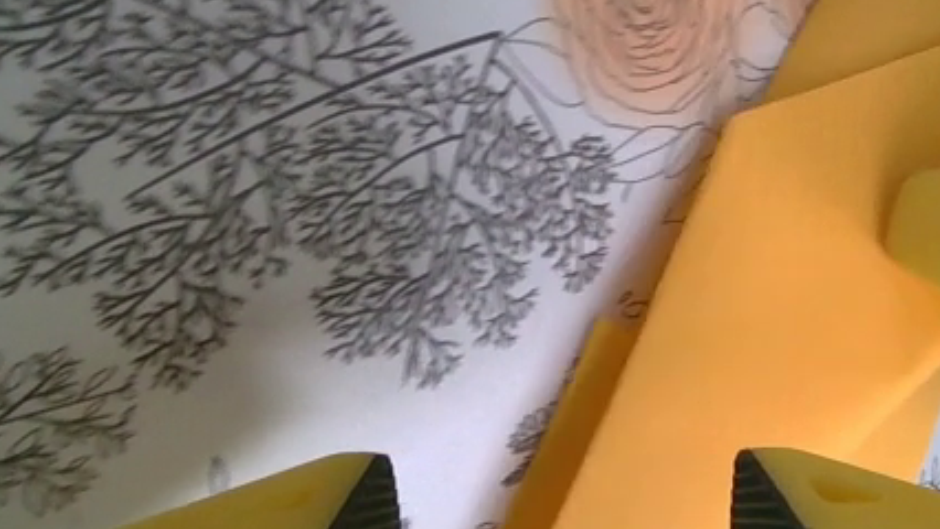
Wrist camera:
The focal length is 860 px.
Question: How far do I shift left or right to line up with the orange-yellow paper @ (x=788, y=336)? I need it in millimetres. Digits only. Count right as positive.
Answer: +39

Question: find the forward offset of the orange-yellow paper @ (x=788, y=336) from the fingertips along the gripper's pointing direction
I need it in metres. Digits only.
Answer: 0.050

